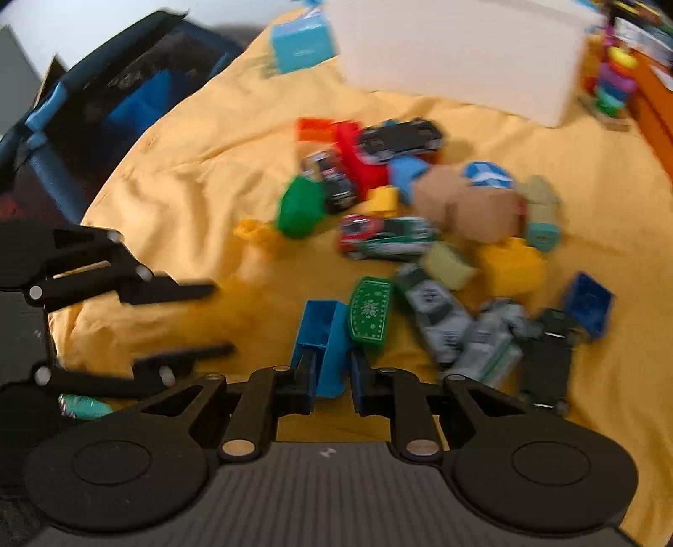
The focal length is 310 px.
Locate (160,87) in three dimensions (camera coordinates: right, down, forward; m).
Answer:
(-0.370, -0.421, 0.500)

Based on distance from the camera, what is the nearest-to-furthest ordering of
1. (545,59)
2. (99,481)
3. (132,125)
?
(99,481) < (545,59) < (132,125)

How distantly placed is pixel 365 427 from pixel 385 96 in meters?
0.288

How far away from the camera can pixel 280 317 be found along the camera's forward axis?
0.185 meters

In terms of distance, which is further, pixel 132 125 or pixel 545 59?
pixel 132 125

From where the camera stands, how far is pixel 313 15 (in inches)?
13.04

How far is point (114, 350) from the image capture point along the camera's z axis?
19.1cm

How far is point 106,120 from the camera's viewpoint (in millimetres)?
485

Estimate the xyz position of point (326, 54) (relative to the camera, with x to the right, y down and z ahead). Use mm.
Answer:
(-9, -295, 327)

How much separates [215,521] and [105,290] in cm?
14.2

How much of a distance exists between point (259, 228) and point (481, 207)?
13.8 centimetres

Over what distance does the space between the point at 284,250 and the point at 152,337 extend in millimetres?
112

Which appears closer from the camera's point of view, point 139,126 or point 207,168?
point 207,168

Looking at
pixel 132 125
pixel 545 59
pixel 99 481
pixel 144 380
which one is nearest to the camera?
pixel 99 481

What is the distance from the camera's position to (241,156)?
26.1 centimetres

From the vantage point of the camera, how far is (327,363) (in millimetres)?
129

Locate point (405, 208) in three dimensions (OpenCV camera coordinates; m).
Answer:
(0.048, -0.050, 0.201)

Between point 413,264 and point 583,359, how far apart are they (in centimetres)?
11.7

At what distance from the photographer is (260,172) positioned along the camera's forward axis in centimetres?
24.6

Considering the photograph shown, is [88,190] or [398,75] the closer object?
[398,75]

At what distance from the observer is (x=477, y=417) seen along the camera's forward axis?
0.065 meters

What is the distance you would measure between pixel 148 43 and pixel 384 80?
0.512 m

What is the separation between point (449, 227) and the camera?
0.186m
